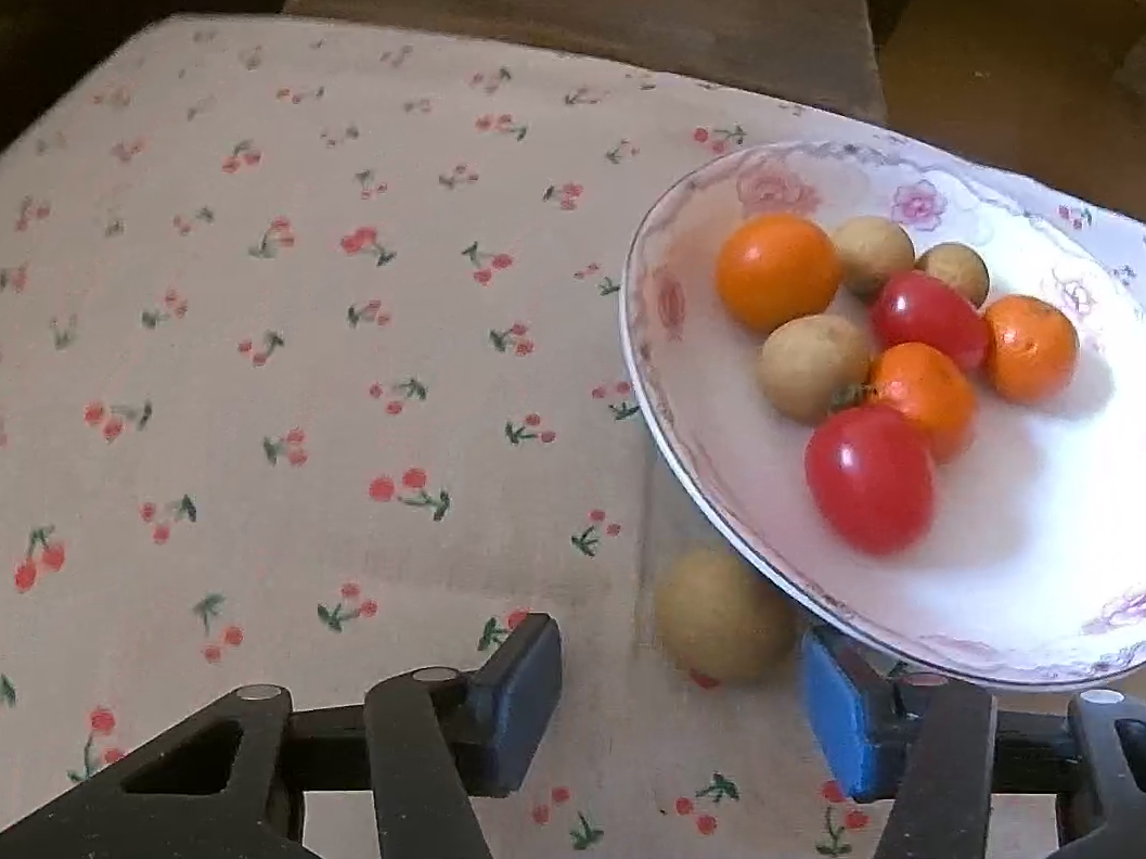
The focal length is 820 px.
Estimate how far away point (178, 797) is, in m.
0.064
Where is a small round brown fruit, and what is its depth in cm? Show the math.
Location: (813, 361)
Opposite edges: (775, 406), (847, 322)
Size in pixels = sqrt((847 - 775)**2 + (406 - 322)**2) = 111 px
True size ~ 2.8 cm
Depth = focal length * true size / size in pixels = 820 * 2.8 / 111 = 20.7 cm
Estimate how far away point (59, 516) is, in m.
0.148
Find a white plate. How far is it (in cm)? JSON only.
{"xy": [1067, 556], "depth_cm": 20.9}
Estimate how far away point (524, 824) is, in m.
0.147
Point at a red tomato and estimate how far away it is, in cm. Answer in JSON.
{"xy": [916, 307], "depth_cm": 21.8}
